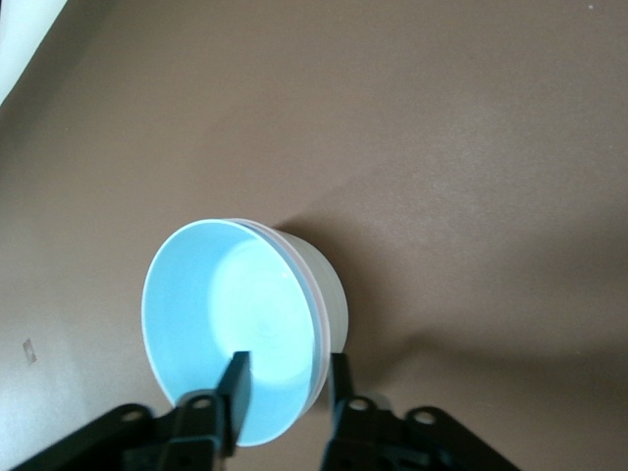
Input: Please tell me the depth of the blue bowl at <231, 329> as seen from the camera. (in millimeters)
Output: Approximately 261 millimeters
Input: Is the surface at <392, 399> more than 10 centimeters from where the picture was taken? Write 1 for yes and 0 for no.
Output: 1
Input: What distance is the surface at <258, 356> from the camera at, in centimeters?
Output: Approximately 25.1 centimeters
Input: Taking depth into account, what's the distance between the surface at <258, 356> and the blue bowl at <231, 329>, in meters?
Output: Approximately 0.028 meters
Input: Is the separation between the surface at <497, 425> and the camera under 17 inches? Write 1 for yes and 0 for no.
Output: 1
